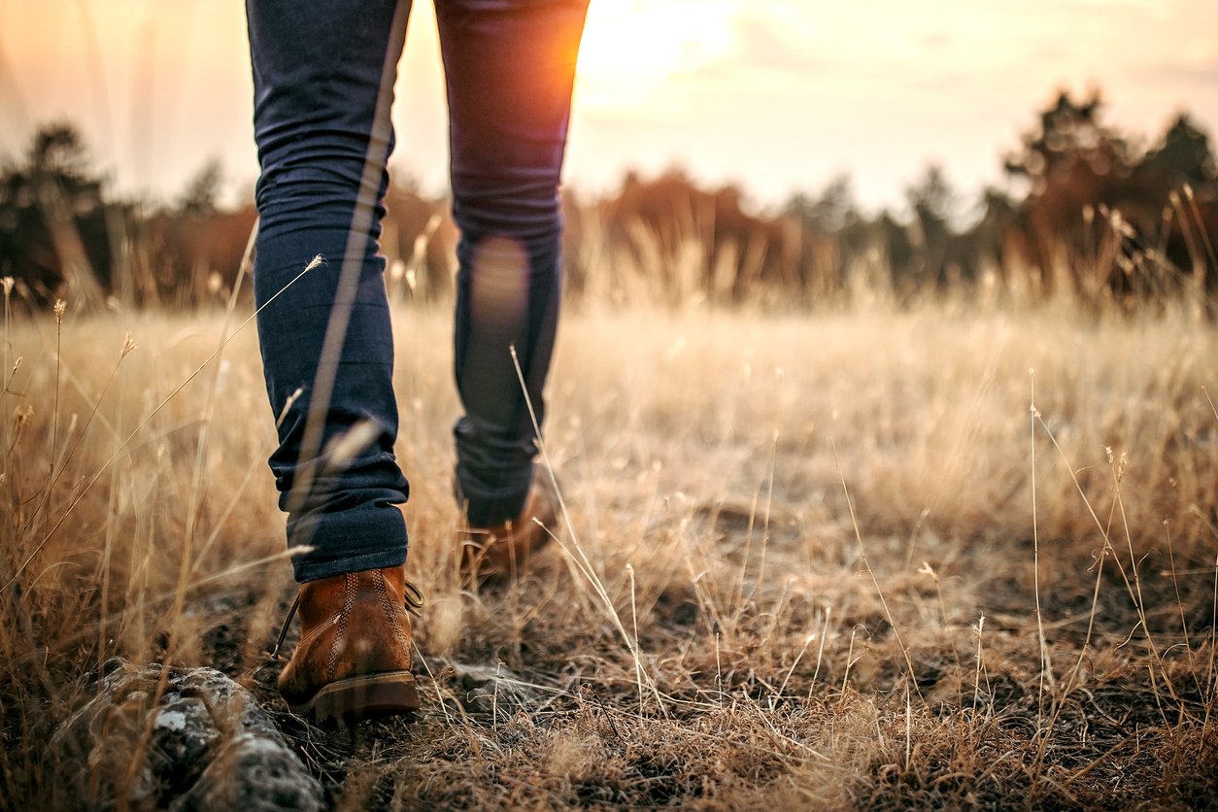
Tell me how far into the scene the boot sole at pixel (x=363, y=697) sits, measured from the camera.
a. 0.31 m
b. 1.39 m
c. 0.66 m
c.
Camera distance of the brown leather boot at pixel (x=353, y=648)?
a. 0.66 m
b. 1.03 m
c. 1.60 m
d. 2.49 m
a.
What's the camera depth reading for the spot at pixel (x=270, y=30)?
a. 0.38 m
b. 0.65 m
b.
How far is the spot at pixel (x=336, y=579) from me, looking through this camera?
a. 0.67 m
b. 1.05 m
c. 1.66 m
a.
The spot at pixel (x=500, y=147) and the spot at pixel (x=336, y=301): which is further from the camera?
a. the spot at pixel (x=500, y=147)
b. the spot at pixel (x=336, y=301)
a.
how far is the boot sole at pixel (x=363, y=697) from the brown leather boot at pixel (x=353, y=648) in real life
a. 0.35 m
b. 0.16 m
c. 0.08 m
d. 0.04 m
d.
